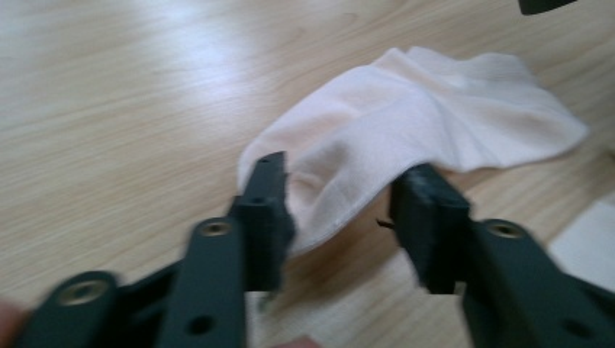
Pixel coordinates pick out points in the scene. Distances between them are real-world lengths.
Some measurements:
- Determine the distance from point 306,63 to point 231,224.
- About 13.8 cm apart.
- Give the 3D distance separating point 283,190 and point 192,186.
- Roughly 6.2 cm.
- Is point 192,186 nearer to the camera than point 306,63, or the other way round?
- Point 192,186 is closest.
